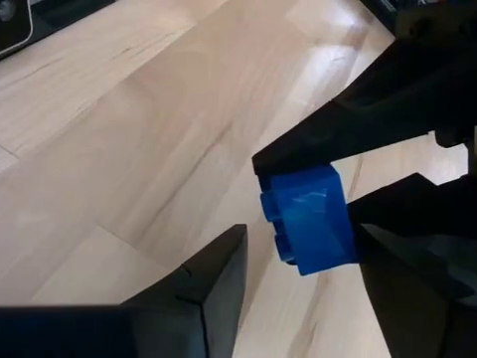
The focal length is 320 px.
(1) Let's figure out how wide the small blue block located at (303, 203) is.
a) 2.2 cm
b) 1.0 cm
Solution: a
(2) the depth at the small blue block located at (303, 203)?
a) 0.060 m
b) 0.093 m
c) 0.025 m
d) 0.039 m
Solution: b
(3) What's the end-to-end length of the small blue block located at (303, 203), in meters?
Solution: 0.031 m
